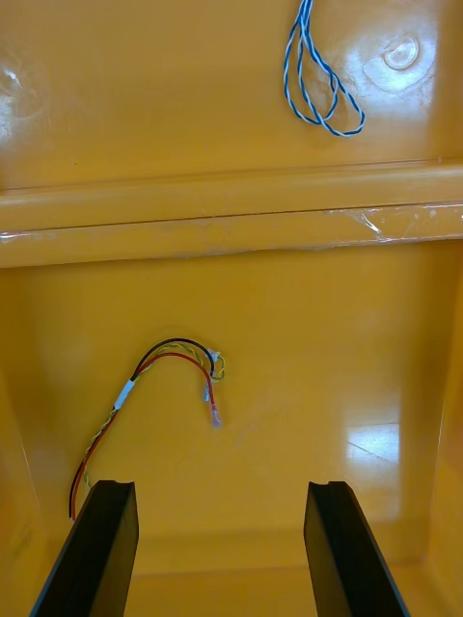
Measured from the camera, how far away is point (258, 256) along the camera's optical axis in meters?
0.233

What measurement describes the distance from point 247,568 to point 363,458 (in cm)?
13.6

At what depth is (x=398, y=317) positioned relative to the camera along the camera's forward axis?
0.810 ft

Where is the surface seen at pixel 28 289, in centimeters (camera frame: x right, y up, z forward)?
(-12.2, 1.2, 23.7)

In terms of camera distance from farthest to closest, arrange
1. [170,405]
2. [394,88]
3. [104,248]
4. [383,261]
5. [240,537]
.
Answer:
[240,537] → [170,405] → [383,261] → [394,88] → [104,248]

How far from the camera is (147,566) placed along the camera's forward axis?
30.8cm

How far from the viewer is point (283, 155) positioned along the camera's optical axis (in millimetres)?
216

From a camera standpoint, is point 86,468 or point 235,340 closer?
point 235,340

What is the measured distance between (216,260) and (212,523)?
0.680ft

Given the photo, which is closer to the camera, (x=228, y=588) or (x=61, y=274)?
(x=61, y=274)

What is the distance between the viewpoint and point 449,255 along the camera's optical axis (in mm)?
234

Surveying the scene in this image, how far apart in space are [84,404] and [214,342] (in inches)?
3.97

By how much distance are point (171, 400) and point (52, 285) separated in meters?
0.108

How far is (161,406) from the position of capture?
0.263 m

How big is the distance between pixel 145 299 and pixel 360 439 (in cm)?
18.3

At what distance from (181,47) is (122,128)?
0.052 metres

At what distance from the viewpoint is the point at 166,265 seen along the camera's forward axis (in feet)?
0.766

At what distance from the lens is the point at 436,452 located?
0.279 meters

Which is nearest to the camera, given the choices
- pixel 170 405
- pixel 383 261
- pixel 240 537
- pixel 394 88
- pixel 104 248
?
pixel 104 248

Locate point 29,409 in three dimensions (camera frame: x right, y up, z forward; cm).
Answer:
(-13.4, -7.0, 26.2)

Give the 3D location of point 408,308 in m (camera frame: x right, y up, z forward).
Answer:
(0.120, 0.000, 0.245)

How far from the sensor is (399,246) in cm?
23.3

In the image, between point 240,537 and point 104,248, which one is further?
point 240,537
